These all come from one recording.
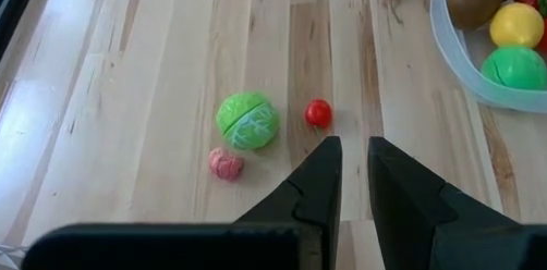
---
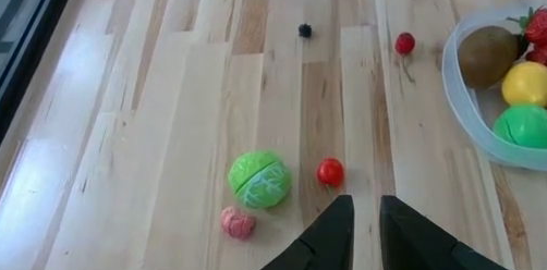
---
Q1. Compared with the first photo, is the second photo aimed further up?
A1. yes

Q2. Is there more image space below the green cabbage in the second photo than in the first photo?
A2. no

